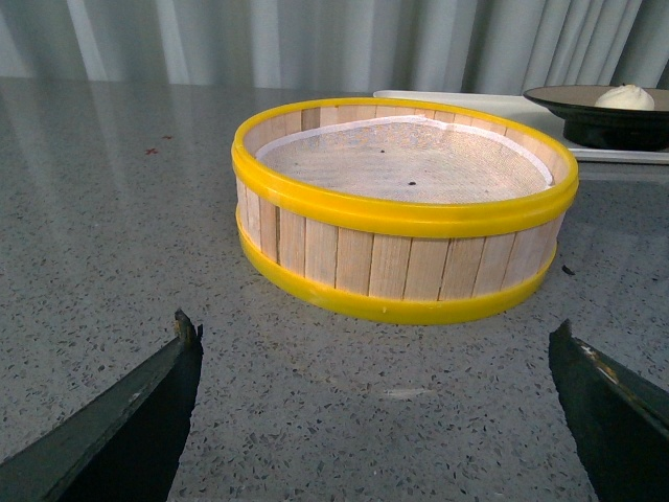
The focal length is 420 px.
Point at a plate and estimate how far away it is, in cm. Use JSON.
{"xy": [593, 126], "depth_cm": 45.3}
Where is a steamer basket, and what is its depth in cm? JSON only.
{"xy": [384, 260], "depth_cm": 19.9}
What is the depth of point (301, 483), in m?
0.14
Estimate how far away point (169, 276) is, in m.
0.24
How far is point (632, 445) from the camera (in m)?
0.07
